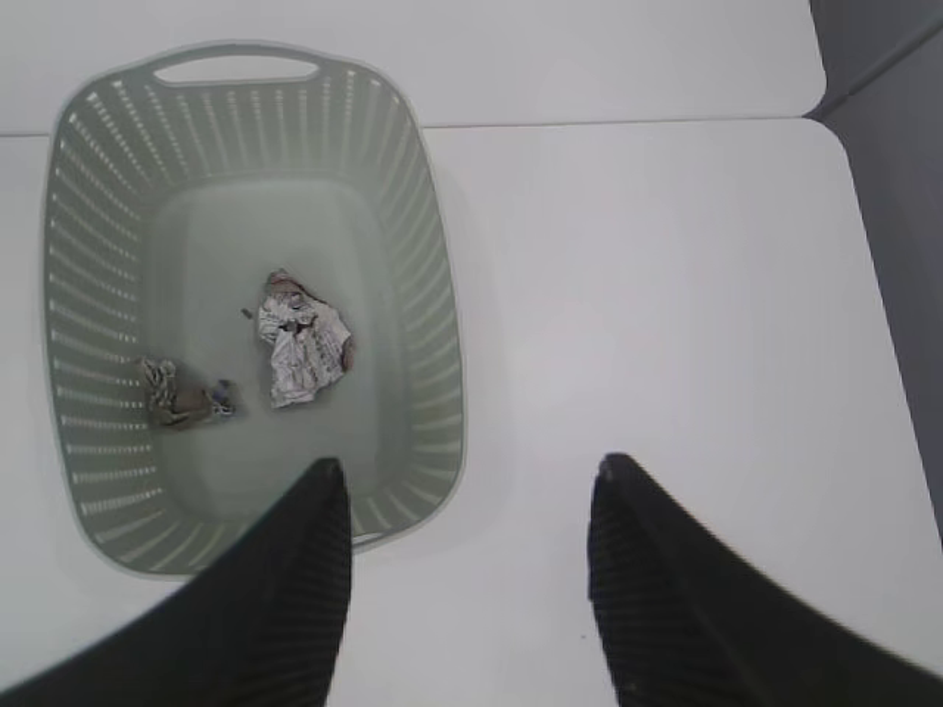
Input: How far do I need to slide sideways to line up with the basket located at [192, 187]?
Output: Left: 140mm
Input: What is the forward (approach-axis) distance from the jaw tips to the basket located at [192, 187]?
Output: 284mm
